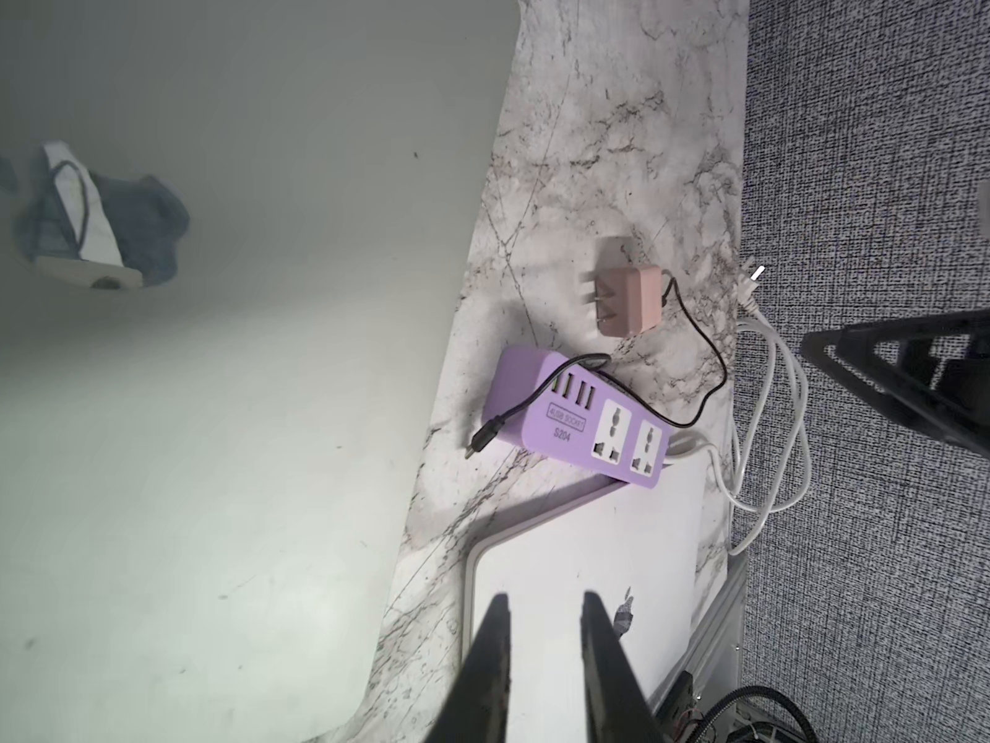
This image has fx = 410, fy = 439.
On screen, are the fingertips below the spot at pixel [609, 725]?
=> nope
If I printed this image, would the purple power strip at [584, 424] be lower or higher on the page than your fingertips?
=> higher
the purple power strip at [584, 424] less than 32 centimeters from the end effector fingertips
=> yep
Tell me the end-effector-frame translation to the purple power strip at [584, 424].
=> 2.7 centimeters right, 3.7 centimeters down, 13.2 centimeters forward
